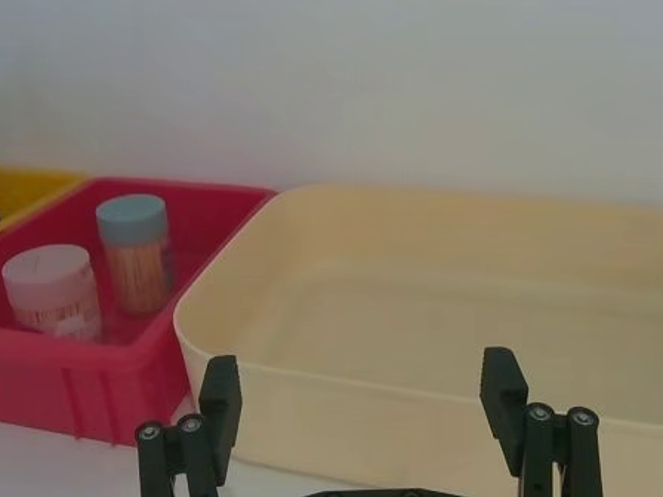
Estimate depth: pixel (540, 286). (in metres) About 0.470 metres
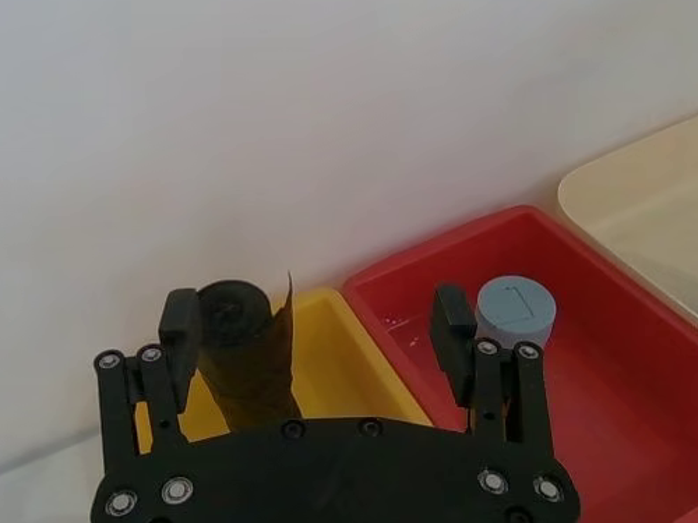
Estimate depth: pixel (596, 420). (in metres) About 0.411 metres
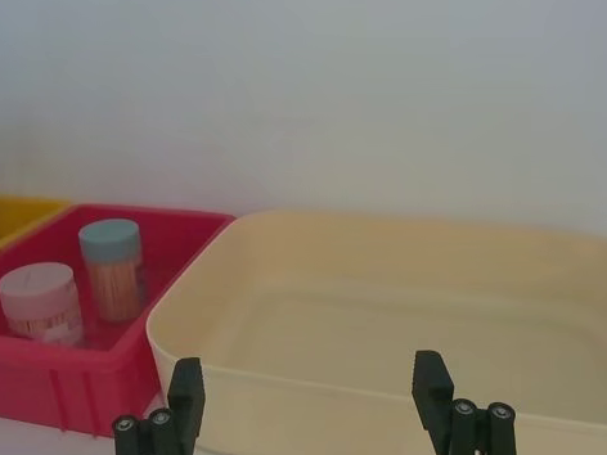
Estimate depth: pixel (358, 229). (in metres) About 0.480 metres
